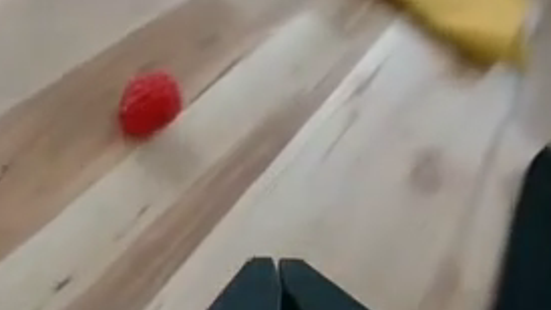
<question>To be centred horizontally in the shot, must the berry move to the right or to the left?</question>
<answer>right</answer>
<question>Is the berry thinner than 1 cm in width?</question>
<answer>no</answer>
